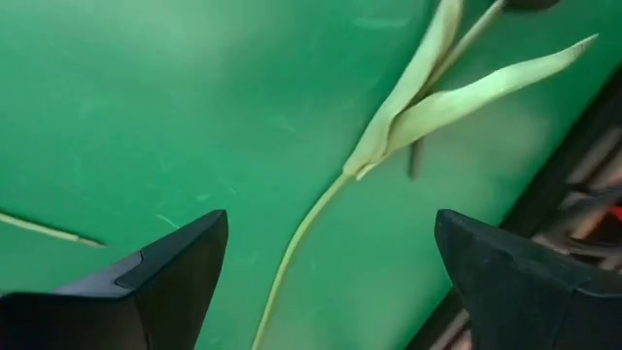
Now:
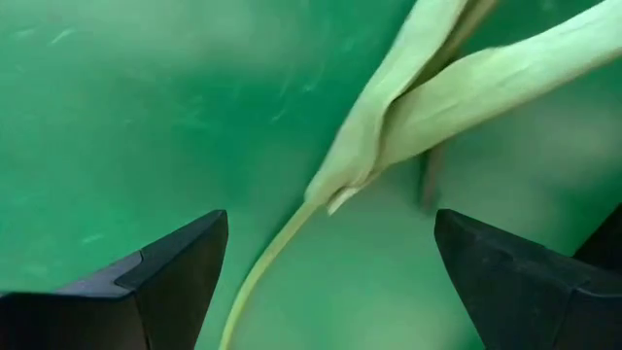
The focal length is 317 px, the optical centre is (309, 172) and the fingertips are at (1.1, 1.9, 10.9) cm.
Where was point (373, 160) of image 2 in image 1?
[384, 148]
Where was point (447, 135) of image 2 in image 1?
[424, 133]
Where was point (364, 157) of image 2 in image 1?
[379, 146]
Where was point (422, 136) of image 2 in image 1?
[411, 134]
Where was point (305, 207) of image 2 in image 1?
[342, 177]
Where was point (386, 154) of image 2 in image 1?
[391, 144]
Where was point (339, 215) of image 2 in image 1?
[363, 180]
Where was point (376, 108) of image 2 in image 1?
[385, 120]
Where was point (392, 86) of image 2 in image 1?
[394, 108]
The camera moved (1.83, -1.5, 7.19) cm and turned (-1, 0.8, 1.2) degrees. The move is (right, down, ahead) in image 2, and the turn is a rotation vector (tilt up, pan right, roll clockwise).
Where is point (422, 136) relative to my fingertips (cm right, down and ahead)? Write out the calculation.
Same point in image 1: (411, 134)
Lens distortion: small, but the point shifts too little to triangulate reliably
Estimated depth: about 9.2 cm
Right of the camera = (x - centre x) * depth / focal length = (422 - 309) * 9.2 / 317 = 3.3 cm
Down from the camera = (y - centre y) * depth / focal length = (136 - 172) * 9.2 / 317 = -1.0 cm
Offset = (right, down, depth) - fingertips = (3.3, -1.0, 9.2) - (1.1, 1.9, 10.9) = (2.2, -2.9, -1.7) cm
Between the fingers? no
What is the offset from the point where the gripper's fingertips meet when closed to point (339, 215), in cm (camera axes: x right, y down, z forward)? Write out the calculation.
Same point in image 1: (363, 180)
Lens distortion: small
Corrected for the turn = (363, 180) rotated by (1, -0.8, -1.2) degrees = (359, 173)
Disparity in y = 173 - 215 = -42 px
Pixels from centre = 173 - 172 = 1 px
Depth = (focal length * move down - pixels from centre * move ahead) / disparity = (317 * (-1.5) - 1 * 7.19) / (-42) = (-475.5 - 7.19) / (-42) = -482.69 / (-42) = 11.5 cm
Right of the camera = (x - centre x) * depth / focal length = (339 - 309) * 11.5 / 317 = 1.1 cm
Down from the camera = (y - centre y) * depth / focal length = (215 - 172) * 11.5 / 317 = 1.6 cm
Offset = (right, down, depth) - fingertips = (1.1, 1.6, 11.5) - (1.1, 1.9, 10.9) = (0.0, -0.3, 0.6) cm
Between the fingers? maybe
